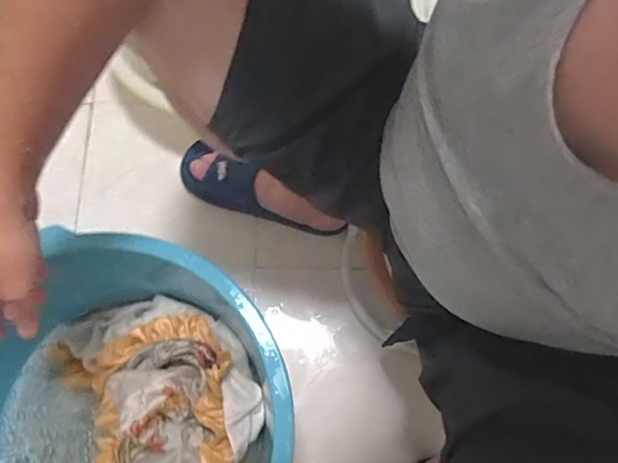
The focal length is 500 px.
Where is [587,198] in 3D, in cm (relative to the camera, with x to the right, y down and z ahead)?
(13.3, -1.5, 25.2)

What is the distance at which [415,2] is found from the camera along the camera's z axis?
100.3 centimetres

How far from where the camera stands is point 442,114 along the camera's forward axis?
332 millimetres

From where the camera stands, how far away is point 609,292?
10.70 inches

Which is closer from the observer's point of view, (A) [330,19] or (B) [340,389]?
(A) [330,19]

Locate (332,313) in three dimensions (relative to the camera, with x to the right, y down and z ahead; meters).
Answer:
(0.036, 0.129, 0.785)

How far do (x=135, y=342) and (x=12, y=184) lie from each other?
0.316m

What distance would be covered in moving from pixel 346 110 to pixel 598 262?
0.830 ft

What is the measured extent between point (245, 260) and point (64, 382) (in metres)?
0.319

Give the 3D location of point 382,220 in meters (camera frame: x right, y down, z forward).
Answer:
(0.072, -0.009, 0.511)

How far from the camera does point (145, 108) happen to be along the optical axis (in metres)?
0.874

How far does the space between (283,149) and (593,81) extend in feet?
0.938

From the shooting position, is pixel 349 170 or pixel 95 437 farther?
pixel 95 437

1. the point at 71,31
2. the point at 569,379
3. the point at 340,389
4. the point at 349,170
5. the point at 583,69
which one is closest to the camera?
the point at 583,69

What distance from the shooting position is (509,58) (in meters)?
0.250

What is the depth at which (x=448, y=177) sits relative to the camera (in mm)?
344

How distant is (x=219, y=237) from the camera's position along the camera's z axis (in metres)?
0.812

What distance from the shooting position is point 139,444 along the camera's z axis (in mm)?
546

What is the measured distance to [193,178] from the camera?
2.671ft

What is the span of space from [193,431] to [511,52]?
48.6 centimetres

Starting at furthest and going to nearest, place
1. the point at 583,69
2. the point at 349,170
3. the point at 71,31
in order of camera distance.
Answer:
the point at 349,170 > the point at 71,31 > the point at 583,69

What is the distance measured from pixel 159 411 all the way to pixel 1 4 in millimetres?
442

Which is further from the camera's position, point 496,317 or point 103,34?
point 496,317
